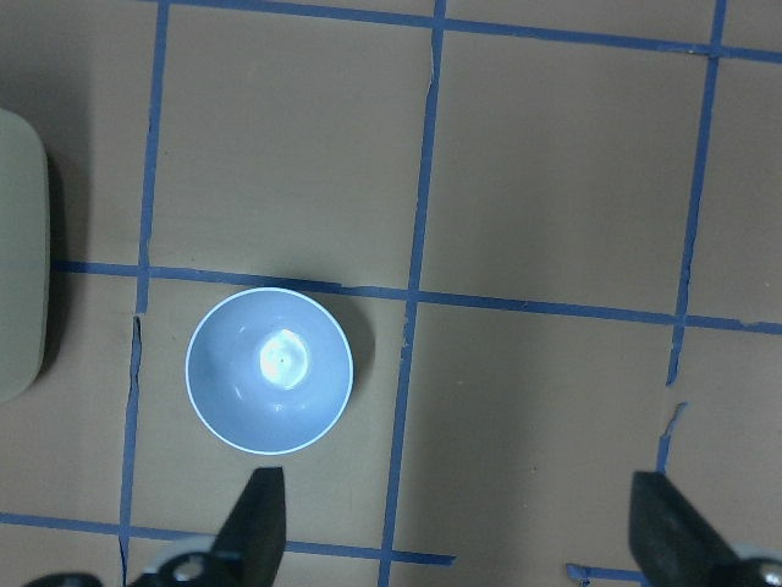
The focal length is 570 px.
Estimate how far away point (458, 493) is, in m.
0.521
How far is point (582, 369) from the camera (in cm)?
51.3
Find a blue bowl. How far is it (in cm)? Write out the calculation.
Location: (270, 361)
Opposite edges: (269, 287), (269, 454)
Size in pixels = 454 − 287 = 167 px
Real size ≈ 13.7 cm
Distance = focal length × real size ÷ size in pixels = 570 × 13.7 ÷ 167 = 46.8 cm
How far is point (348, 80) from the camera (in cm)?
49.9
